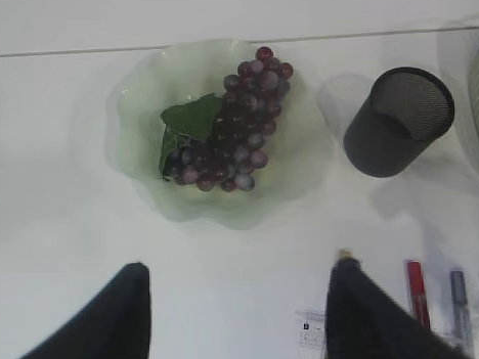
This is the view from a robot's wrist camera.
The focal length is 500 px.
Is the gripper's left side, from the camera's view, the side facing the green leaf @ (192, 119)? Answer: Yes
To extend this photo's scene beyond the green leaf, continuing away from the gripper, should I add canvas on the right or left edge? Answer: Left
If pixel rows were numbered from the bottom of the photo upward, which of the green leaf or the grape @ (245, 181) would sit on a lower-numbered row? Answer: The grape
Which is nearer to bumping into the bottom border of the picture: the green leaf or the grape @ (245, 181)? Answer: The grape
